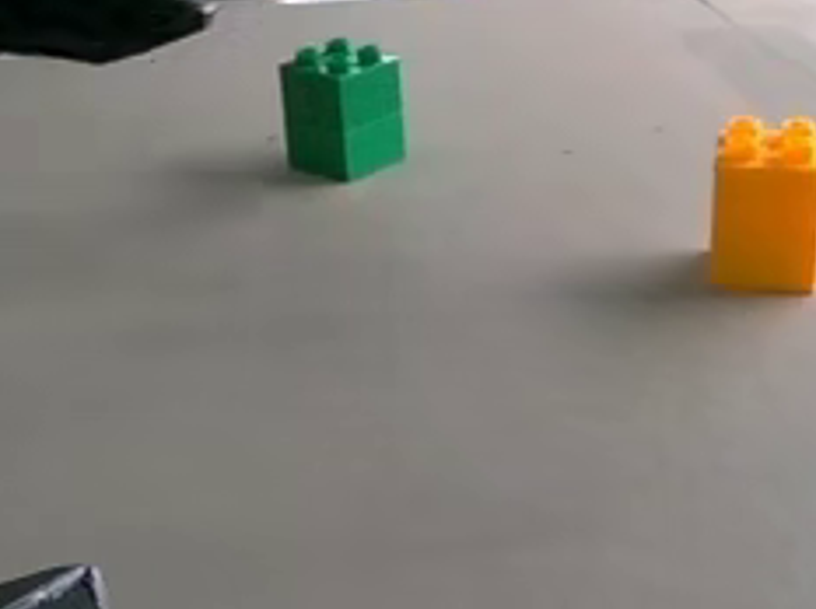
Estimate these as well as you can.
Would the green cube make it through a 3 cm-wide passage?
nope
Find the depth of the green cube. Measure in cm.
46.5
